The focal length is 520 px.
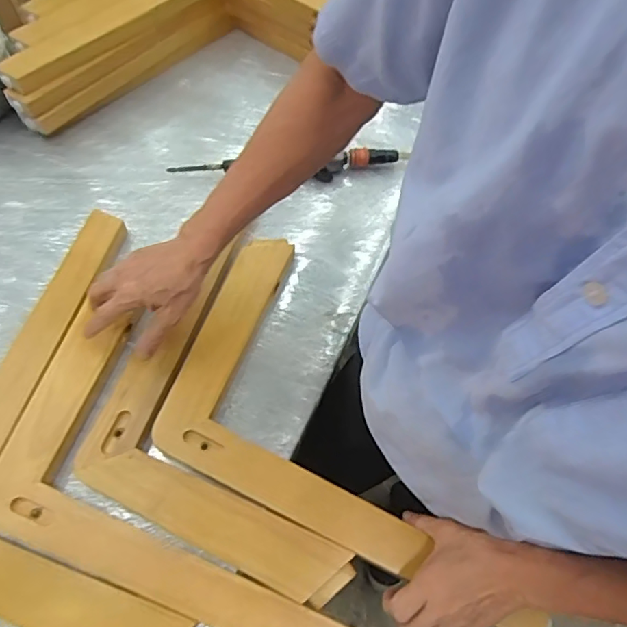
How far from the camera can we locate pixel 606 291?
237 mm

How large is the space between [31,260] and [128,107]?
0.307 meters

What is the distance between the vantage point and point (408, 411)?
45.0cm

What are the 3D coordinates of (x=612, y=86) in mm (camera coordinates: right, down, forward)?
(114, -86, 198)

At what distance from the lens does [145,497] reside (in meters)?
0.540

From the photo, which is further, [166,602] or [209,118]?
[209,118]

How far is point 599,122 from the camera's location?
0.675ft

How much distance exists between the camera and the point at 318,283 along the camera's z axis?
700 millimetres

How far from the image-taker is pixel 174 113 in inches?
33.03

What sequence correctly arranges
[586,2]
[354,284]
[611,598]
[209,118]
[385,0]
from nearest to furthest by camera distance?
[586,2], [385,0], [611,598], [354,284], [209,118]

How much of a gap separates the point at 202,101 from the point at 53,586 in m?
0.714

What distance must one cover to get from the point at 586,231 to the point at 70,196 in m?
0.703

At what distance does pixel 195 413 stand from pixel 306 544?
18.5cm

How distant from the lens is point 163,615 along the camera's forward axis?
487 millimetres

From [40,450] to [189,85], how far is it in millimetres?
620

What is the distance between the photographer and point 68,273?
64.9 cm

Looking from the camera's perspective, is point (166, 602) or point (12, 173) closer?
point (166, 602)

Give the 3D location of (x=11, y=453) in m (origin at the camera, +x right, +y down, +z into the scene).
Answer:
(-0.320, 0.148, 0.549)

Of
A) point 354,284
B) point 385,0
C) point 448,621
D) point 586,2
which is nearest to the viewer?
point 586,2

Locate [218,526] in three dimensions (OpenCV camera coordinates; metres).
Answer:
(-0.098, 0.220, 0.534)

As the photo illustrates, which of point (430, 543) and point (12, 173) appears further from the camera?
point (12, 173)

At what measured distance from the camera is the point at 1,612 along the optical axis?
0.487 meters

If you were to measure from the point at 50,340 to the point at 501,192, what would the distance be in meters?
0.538
